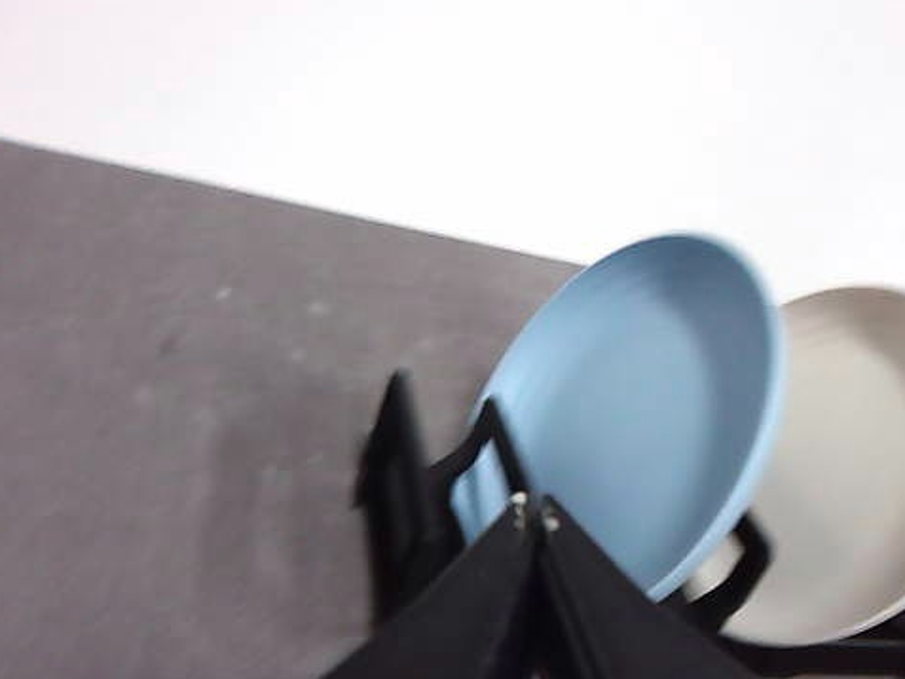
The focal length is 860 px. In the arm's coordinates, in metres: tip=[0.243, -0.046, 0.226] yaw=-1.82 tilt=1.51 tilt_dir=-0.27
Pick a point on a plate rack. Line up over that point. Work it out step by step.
Plate rack: pixel (410, 488)
Spot straight below the gripper: below the image
Gap right in the image ≈ -0.011 m
Gap up in the image ≈ 0.196 m
Image right, in the arm's axes = (cos(yaw), sin(yaw)) = (cos(-1.82), sin(-1.82)) = (-0.247, -0.969)
Image up, in the arm's axes = (-sin(yaw), cos(yaw)) = (0.969, -0.247)
Move = gap right * image right + gap up * image up = -0.011 * (-0.247, -0.969) + 0.196 * (0.969, -0.247) = (0.193, -0.038) m
Goal = tip + move = (0.243, -0.046) + (0.193, -0.038) = (0.436, -0.084) m
Distance to move = sqrt(0.193^2 + (-0.038)^2) = 0.197 m
Lined up to begin with (within 0.02 m)? 0.197 >= 0.02, so no
